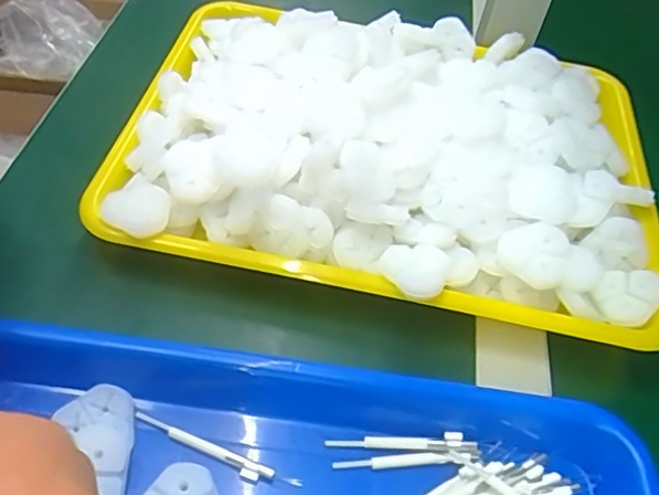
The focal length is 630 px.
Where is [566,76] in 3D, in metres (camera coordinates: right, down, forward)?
(0.162, -0.116, 0.426)

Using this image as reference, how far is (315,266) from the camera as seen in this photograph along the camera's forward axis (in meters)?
0.342

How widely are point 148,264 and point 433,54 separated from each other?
9.21 inches

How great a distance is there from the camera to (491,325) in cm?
35.0

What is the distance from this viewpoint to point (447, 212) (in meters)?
0.354

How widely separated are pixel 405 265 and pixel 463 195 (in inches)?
2.09

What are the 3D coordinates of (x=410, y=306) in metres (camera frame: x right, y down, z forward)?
(0.045, 0.033, 0.355)

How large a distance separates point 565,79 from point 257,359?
0.283m

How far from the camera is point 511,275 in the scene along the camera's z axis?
34.7cm

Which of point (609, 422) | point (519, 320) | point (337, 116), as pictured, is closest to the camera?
point (609, 422)

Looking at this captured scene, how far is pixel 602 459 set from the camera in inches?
11.82

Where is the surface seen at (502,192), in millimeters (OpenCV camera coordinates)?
(97, -31, 354)

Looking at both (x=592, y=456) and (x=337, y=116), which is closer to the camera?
(x=592, y=456)

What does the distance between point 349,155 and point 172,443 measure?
179mm

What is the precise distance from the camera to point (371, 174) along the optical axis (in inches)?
14.25

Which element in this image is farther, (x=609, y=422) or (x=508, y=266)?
(x=508, y=266)

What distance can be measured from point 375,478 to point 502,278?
0.129 meters

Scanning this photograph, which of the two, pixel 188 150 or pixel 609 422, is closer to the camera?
pixel 609 422

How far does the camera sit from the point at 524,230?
1.137 feet

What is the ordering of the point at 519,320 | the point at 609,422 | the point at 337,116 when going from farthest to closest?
1. the point at 337,116
2. the point at 519,320
3. the point at 609,422

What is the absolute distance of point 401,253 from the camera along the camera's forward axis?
34.9cm

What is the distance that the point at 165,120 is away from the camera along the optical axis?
39.2 centimetres

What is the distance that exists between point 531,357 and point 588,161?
5.00 inches
